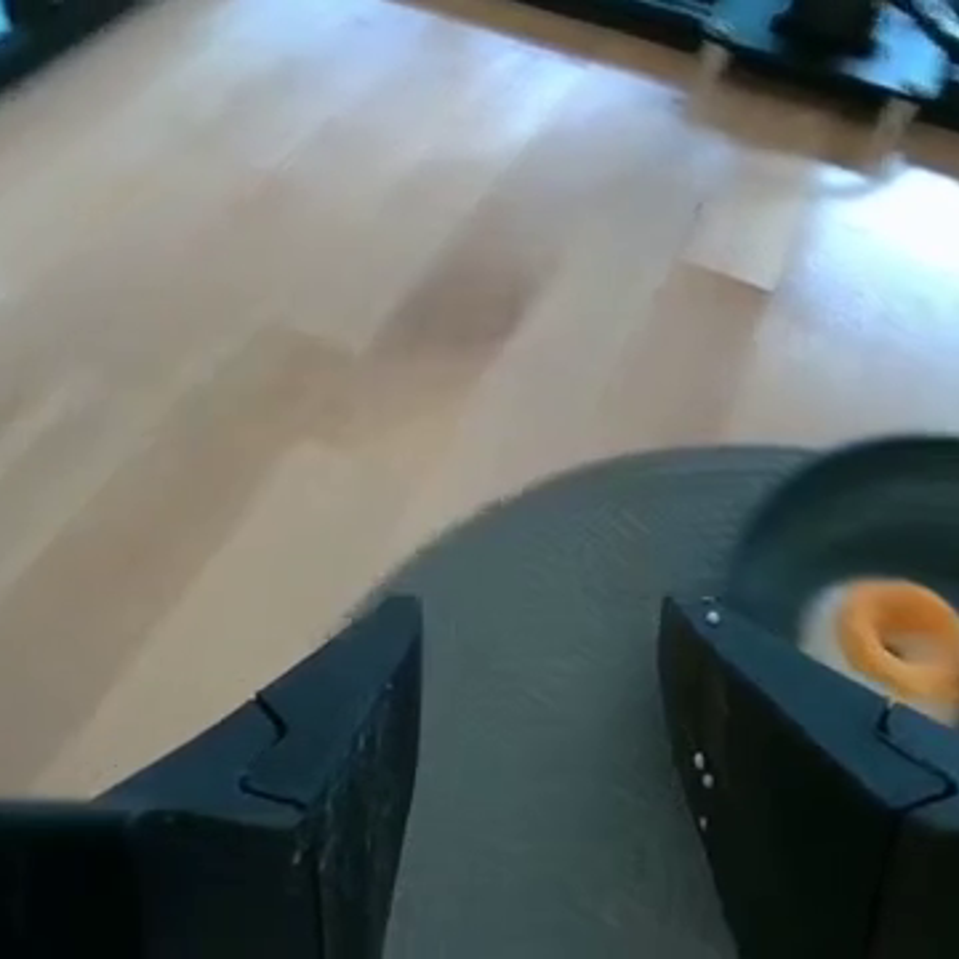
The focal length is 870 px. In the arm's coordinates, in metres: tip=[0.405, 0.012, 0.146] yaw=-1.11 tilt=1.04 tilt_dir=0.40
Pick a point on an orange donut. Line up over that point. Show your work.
Orange donut: pixel (904, 640)
Spot straight below the gripper: (450, 920)
Offset right in the image ≈ 0.131 m
Offset up in the image ≈ 0.072 m
Image right, in the arm's axes = (cos(yaw), sin(yaw)) = (cos(-1.11), sin(-1.11)) = (0.445, -0.896)
Image up, in the arm's axes = (-sin(yaw), cos(yaw)) = (0.896, 0.445)
Move = offset right · image right + offset up · image up = 0.131 · (0.445, -0.896) + 0.072 · (0.896, 0.445) = (0.123, -0.085) m
Goal = tip + move = (0.405, 0.012) + (0.123, -0.085) = (0.528, -0.073) m
Distance to move = √(0.123² + (-0.085)²) = 0.150 m
Lined up before moving (within 0.02 m)? 0.150 ≥ 0.02, so no
